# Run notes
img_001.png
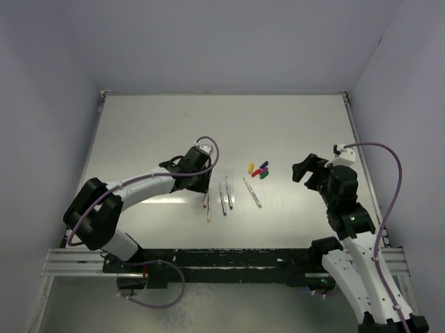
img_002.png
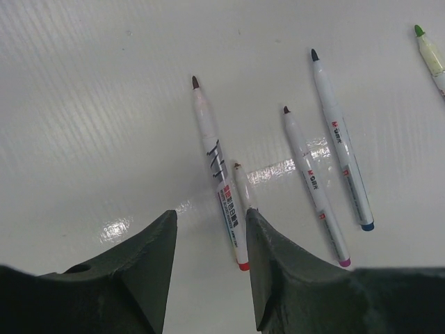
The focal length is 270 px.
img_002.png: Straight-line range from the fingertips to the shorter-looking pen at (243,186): 3.8 centimetres.
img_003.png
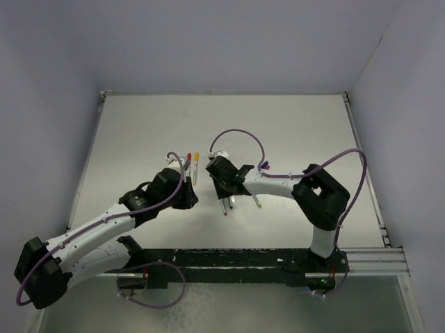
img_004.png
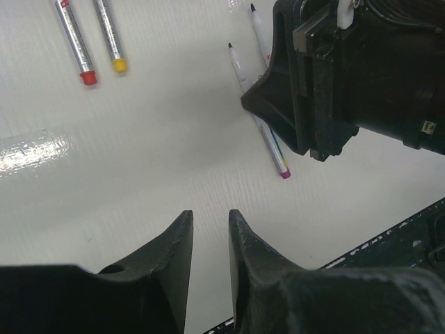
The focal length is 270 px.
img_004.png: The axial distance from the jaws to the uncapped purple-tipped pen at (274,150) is 10.2 centimetres.
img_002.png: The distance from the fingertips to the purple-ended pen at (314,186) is 7.6 centimetres.
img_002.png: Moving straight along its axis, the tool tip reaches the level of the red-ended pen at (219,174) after 3.3 centimetres.
